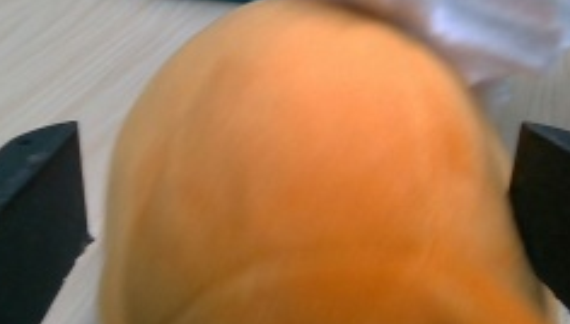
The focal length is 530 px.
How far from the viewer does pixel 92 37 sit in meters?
0.300

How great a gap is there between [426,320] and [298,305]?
0.054 ft

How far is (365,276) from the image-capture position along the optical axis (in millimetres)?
72

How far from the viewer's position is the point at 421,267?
0.242 ft

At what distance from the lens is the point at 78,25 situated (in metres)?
0.309

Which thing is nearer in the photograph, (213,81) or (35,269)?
(35,269)

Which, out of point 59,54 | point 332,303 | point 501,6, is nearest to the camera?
point 332,303

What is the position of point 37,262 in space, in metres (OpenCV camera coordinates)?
(-0.037, 0.015, 0.078)

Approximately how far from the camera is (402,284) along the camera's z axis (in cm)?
7.2

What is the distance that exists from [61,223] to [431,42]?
8.4cm

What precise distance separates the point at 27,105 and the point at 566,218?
0.249m

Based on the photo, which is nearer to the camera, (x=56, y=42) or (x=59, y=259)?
(x=59, y=259)

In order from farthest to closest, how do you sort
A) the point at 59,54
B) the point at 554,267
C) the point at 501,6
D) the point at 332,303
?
1. the point at 59,54
2. the point at 501,6
3. the point at 554,267
4. the point at 332,303

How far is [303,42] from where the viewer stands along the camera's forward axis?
108 mm

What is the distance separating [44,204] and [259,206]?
0.033m

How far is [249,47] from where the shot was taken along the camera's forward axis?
0.110 metres

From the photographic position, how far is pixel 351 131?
0.317 feet

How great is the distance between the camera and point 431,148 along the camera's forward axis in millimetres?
100

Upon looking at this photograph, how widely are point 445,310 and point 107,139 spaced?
206 mm

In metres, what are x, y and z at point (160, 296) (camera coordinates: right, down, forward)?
(-0.019, 0.020, 0.081)

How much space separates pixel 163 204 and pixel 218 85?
0.090ft

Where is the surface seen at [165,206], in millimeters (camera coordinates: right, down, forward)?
(-22, 8, 94)

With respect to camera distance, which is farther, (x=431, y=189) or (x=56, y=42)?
(x=56, y=42)
